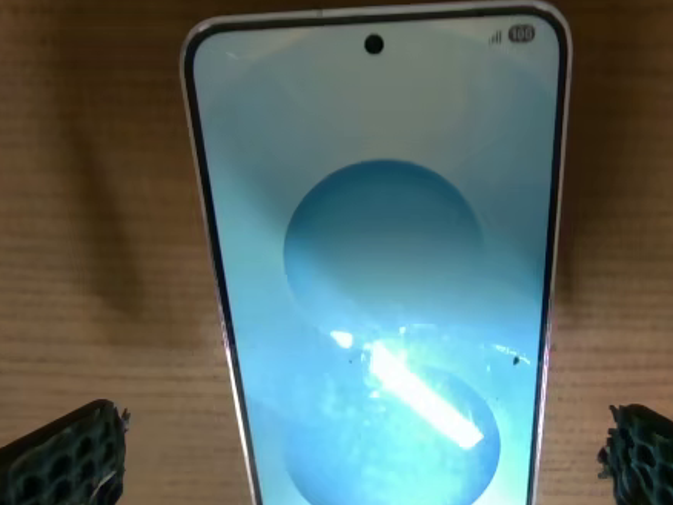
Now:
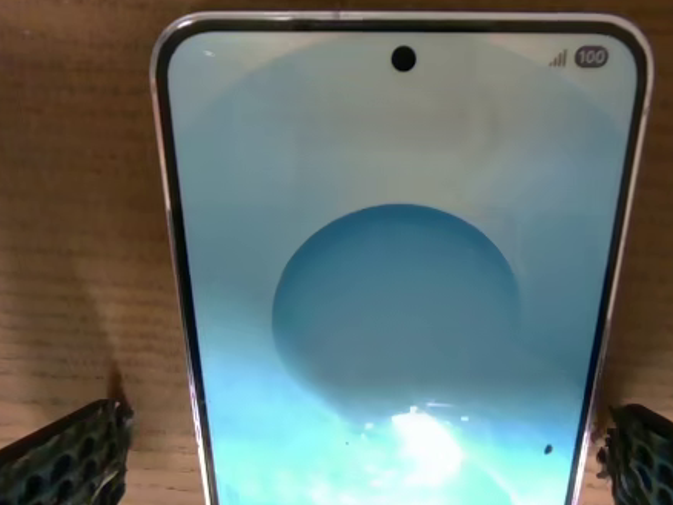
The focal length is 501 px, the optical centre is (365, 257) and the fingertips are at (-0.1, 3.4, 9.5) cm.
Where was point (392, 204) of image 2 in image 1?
[374, 160]
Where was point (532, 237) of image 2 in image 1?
[486, 183]
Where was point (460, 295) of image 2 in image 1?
[432, 234]
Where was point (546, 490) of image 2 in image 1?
[517, 395]
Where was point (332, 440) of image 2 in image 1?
[337, 361]
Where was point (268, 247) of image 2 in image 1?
[278, 200]
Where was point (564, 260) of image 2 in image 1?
[513, 201]
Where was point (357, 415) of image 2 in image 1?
[356, 338]
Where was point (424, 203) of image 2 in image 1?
[399, 158]
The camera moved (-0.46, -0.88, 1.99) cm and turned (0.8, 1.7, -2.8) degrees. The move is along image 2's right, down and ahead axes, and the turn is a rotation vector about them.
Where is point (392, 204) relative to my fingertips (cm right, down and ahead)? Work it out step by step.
Match in image 1: (374, 160)
Lens distortion: small
With the camera's turn undone = (374, 160) rotated by (-0.8, -1.7, 2.8) degrees = (364, 167)
Disparity in y = 167 - 204 = -37 px
Pixels from centre = 167 - 257 = -90 px
Depth = (focal length × move down - pixels from centre × move ahead) / disparity = (501 × (-0.88) - (-90) × 1.99) / (-37) = (-440.88 - (-179.1)) / (-37) = -261.78 / (-37) = 7.1 cm
Right of the camera = (x - centre x) × depth / focal length = (392 - 365) × 7.1 / 501 = 0.4 cm
Down from the camera = (y - centre y) × depth / focal length = (204 - 257) × 7.1 / 501 = -0.8 cm
Offset = (right, down, depth) - fingertips = (0.4, -0.8, 7.1) - (-0.1, 3.4, 9.5) = (0.5, -4.2, -2.4) cm
Between the fingers? no
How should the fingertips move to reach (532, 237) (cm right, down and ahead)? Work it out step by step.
Match in image 1: (486, 183)
Lens distortion: small
With the camera's turn undone = (486, 183) rotated by (-0.8, -1.7, 2.8) degrees = (473, 196)
Disparity in x = 473 - 532 = -59 px
Pixels from centre = 473 - 365 = 108 px
Depth = (focal length × move right - pixels from centre × move ahead) / disparity = (501 × (-0.46) - 108 × 1.99) / (-59) = (-230.46 - 214.92) / (-59) = -445.38 / (-59) = 7.5 cm
Right of the camera = (x - centre x) × depth / focal length = (532 - 365) × 7.5 / 501 = 2.5 cm
Down from the camera = (y - centre y) × depth / focal length = (237 - 257) × 7.5 / 501 = -0.3 cm
Offset = (right, down, depth) - fingertips = (2.5, -0.3, 7.5) - (-0.1, 3.4, 9.5) = (2.6, -3.7, -2.0) cm
Between the fingers? no
